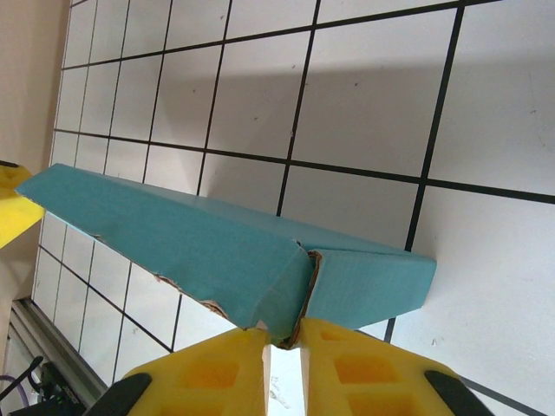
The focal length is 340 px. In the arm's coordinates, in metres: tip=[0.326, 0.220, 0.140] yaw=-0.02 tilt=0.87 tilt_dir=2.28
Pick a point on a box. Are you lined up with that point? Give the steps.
Box: at (199, 243)
Going straight down, the gripper lands at: (342, 320)
Offset right in the image ~ -0.033 m
Offset up in the image ~ 0.027 m
Image right, in the arm's axes = (cos(yaw), sin(yaw)) = (cos(-0.02), sin(-0.02)) = (1.000, -0.020)
Image up, in the arm's axes = (-sin(yaw), cos(yaw)) = (0.020, 1.000)
Move = offset right * image right + offset up * image up = -0.033 * (1.000, -0.020) + 0.027 * (0.020, 1.000) = (-0.032, 0.028) m
Goal = tip + move = (0.326, 0.220) + (-0.032, 0.028) = (0.294, 0.248) m
Length of the move = sqrt((-0.032)**2 + 0.028**2) = 0.043 m
Lined up (within 0.02 m)? 0.043 >= 0.02, so no
